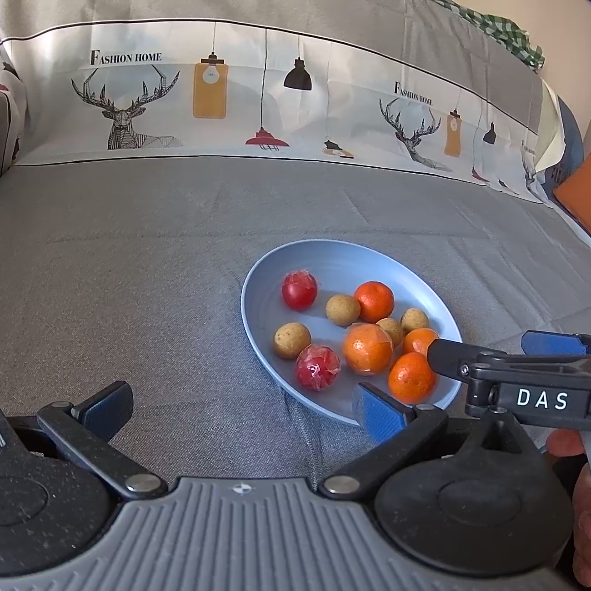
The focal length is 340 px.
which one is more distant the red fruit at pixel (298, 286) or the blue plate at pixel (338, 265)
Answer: The blue plate
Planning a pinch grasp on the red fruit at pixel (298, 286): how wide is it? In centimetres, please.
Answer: 3.0 cm
